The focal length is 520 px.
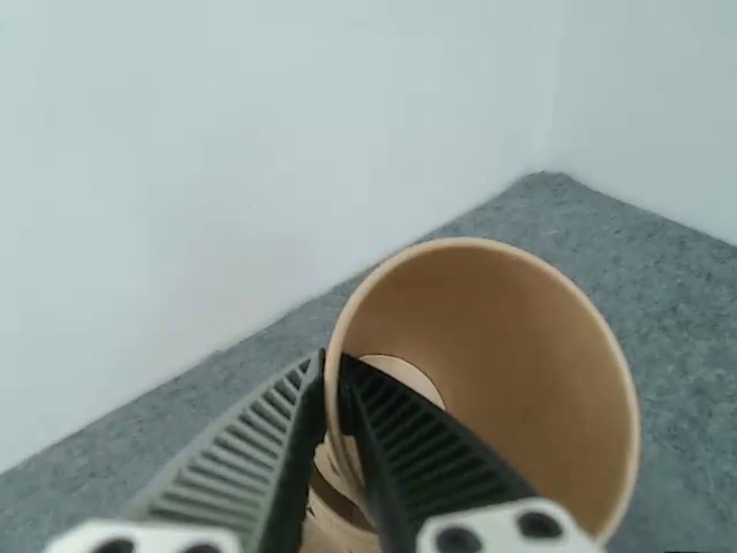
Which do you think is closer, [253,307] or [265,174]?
[265,174]

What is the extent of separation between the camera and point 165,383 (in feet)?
1.548

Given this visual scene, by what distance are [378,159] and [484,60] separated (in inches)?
6.52

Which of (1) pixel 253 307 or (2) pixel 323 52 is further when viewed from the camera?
(1) pixel 253 307

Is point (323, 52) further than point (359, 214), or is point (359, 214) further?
point (359, 214)

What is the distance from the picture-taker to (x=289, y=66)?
0.416 metres

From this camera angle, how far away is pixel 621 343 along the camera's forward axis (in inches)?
18.31

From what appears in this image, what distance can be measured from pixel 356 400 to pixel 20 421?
0.400 m

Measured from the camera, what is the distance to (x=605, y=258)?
56.2cm

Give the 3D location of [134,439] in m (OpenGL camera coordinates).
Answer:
(-0.190, -0.132, -0.427)

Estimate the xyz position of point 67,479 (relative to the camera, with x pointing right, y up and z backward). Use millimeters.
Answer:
(-231, -156, -402)

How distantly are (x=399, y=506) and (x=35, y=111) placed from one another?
1.128 feet

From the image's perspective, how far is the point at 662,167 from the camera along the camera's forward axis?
0.601m

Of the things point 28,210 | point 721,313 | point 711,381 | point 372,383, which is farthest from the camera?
point 721,313

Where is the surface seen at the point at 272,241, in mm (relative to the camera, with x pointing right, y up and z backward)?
(-88, 34, -483)

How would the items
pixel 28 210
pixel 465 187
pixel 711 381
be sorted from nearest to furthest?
1. pixel 28 210
2. pixel 711 381
3. pixel 465 187

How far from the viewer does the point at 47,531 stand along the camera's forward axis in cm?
37.0

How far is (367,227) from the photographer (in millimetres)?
558

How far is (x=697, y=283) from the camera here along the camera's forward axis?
519 mm

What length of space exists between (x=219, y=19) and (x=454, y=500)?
1.230 ft

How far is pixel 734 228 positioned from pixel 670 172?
0.296ft

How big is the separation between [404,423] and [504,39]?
1.850ft

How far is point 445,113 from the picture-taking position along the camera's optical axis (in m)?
0.556
